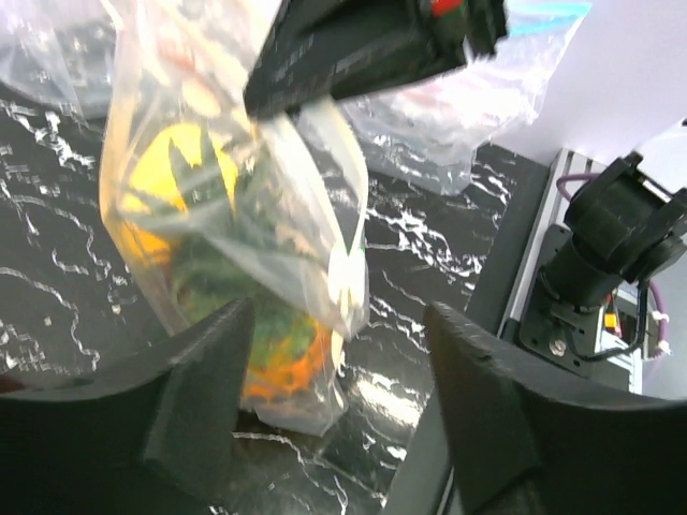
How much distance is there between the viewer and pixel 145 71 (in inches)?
7.11

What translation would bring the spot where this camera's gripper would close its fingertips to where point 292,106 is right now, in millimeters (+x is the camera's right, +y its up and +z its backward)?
(-19, 80, -14)

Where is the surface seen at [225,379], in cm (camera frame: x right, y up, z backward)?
(-3.3, -3.2, -11.5)

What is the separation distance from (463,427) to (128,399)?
81 mm

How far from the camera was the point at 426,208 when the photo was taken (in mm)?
498

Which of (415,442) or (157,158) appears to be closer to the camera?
(157,158)

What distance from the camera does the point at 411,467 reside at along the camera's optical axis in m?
0.30

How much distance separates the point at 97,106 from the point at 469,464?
57.9cm

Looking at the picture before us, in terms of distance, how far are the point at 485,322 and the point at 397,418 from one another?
0.460ft

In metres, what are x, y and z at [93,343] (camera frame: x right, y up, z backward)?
(-0.195, -0.064, -0.321)

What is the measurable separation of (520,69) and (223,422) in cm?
58.3

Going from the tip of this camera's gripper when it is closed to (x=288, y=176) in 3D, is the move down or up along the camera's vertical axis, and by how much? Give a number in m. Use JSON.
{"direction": "up", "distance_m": 0.052}

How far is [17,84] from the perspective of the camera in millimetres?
470

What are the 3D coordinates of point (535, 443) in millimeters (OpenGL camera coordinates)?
(31, -30, -69)

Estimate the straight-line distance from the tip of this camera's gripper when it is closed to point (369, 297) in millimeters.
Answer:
250

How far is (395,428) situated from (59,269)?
31.3 centimetres

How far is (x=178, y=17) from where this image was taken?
17.8cm

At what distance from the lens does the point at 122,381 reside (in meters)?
0.08

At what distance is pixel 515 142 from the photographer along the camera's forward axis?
66.2 cm

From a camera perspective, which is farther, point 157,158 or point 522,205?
point 522,205

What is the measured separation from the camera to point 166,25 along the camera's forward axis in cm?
17.8

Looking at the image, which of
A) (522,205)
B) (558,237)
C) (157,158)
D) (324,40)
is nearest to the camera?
(324,40)

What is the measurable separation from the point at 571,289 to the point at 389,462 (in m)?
0.24

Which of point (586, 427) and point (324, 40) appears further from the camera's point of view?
point (324, 40)

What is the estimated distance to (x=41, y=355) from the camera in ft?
1.01

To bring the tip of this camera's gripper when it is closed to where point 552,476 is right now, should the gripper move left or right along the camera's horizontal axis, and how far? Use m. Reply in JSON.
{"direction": "right", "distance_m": 0.034}

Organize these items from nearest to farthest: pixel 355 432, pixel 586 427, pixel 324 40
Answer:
1. pixel 586 427
2. pixel 324 40
3. pixel 355 432
